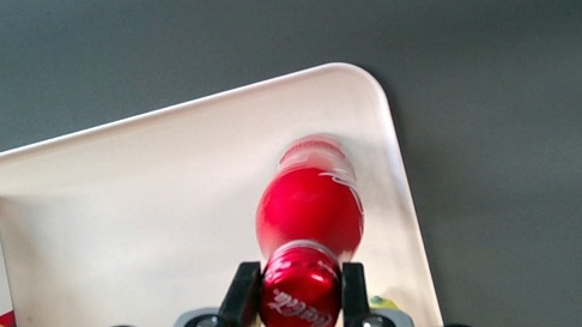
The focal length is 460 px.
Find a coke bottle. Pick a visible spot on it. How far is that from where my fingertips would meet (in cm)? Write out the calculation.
Where the fingertips would meet: pixel (295, 288), depth: about 15.5 cm
Coke bottle: pixel (309, 224), depth: about 16.8 cm
Forward = object depth - fingertip depth = 16.8 - 15.5 = 1.3 cm
Right of the fingertips: about 0.5 cm
Down from the fingertips: about -1.9 cm
Distance = sqrt(forward^2 + right^2 + down^2) = sqrt(1.3^2 + 0.5^2 + (-1.9)^2) = 2.4 cm
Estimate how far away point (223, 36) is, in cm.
32.5
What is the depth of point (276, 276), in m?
0.14
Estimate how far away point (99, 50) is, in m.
0.33
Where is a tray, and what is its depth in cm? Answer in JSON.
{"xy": [128, 213], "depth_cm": 33.7}
